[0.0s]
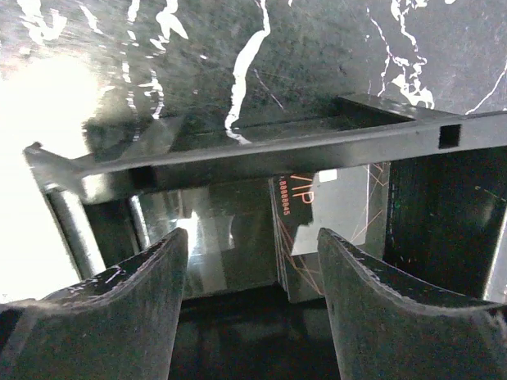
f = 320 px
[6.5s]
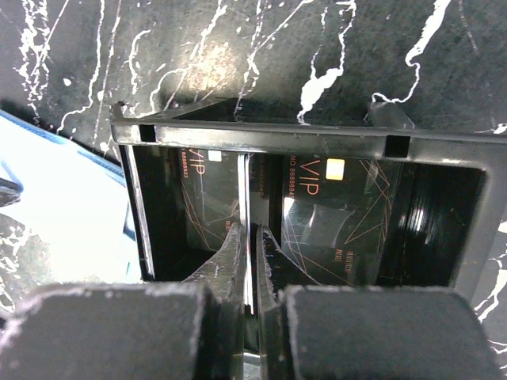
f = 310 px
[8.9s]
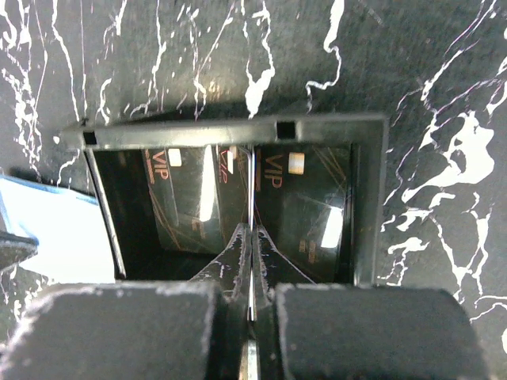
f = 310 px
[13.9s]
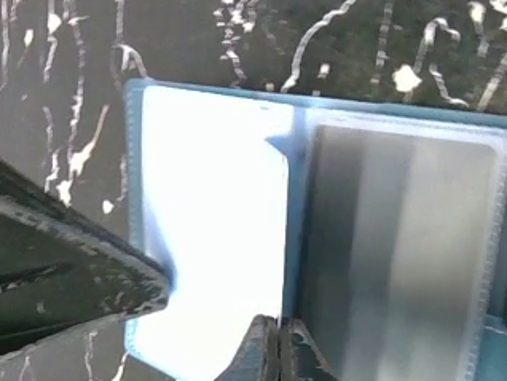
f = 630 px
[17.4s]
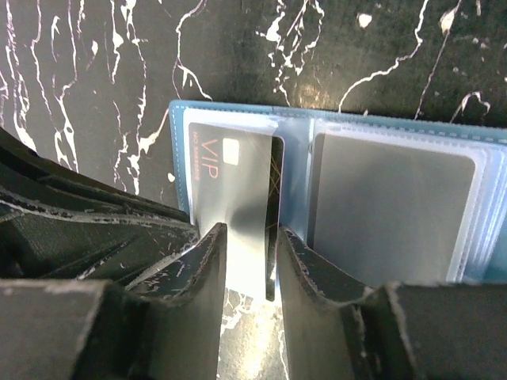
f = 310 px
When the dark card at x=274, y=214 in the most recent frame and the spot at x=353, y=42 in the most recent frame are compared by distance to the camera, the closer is the spot at x=353, y=42 in the most recent frame.
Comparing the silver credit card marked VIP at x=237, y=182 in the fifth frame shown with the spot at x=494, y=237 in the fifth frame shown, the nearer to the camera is the spot at x=494, y=237 in the fifth frame shown.
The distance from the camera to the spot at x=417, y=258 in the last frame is 4.6 inches.
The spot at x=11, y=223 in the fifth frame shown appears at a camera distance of 4.2 inches.
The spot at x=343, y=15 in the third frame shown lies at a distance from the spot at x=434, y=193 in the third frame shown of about 4.5 inches.
